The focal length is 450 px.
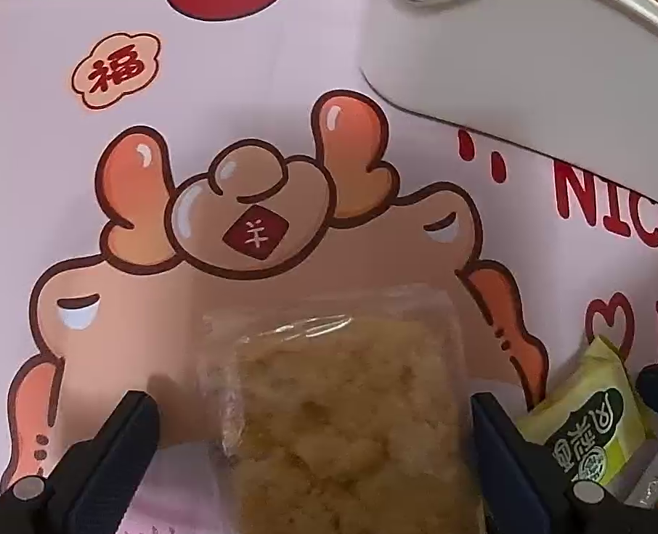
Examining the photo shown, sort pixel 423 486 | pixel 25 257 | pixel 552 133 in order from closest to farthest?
1. pixel 423 486
2. pixel 25 257
3. pixel 552 133

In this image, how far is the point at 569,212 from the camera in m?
0.157

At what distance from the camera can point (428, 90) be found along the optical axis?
13.8 centimetres

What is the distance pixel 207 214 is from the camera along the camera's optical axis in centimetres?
13.3

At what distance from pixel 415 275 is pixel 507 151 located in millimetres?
66

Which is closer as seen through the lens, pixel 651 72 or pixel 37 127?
pixel 651 72

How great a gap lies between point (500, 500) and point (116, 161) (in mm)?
147

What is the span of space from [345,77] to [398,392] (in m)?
0.114

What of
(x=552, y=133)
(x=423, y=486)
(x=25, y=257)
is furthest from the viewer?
(x=552, y=133)

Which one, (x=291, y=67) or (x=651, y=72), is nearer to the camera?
(x=651, y=72)

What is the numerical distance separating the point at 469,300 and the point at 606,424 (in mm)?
64

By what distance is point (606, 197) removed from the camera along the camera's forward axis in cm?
16.4

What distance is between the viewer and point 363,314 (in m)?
0.107

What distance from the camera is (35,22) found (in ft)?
0.475

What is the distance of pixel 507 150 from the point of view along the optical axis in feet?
0.523

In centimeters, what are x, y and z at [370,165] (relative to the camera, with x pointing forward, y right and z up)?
(14.7, 1.4, 3.4)

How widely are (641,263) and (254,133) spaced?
16.6cm

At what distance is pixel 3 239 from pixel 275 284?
93 millimetres

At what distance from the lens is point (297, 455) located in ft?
0.304

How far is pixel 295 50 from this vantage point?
0.156 metres

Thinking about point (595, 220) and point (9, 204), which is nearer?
point (9, 204)

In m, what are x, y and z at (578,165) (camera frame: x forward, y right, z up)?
(0.160, 0.103, 0.042)

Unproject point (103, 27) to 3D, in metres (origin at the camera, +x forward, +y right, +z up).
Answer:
(0.148, -0.091, 0.100)
